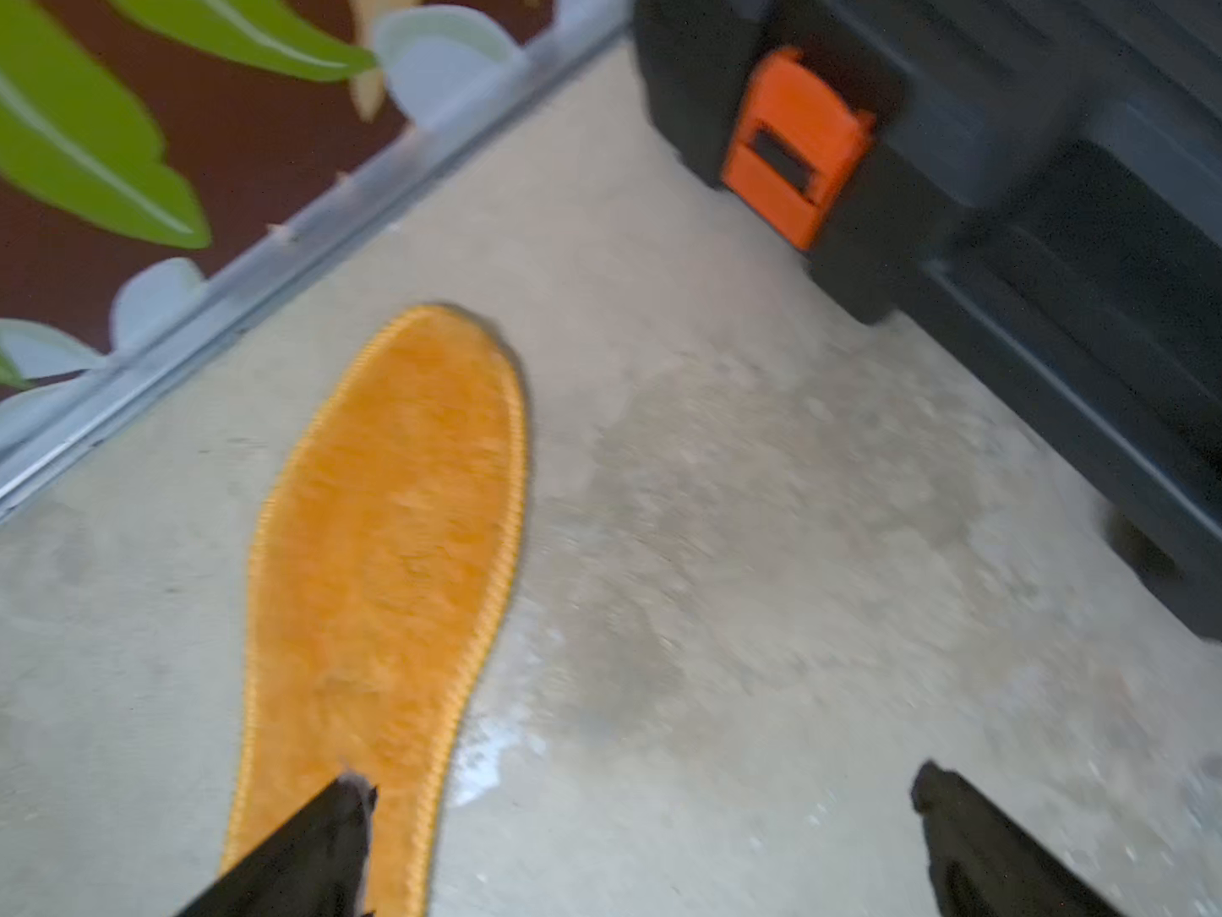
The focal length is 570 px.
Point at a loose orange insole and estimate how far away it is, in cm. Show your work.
Location: (392, 535)
Opposite edges: (248, 620), (478, 674)
Span in the image = √((478 − 248)² + (674 − 620)²) = 236 px
Physical span ≈ 7.0 cm
Distance from the camera = focal length × physical span ÷ span in the image = 570 × 7.0 ÷ 236 = 16.9 cm
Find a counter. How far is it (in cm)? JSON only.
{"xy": [726, 518], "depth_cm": 19.9}
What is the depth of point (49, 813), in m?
0.162
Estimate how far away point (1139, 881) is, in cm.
19.1
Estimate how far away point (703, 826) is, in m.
0.180
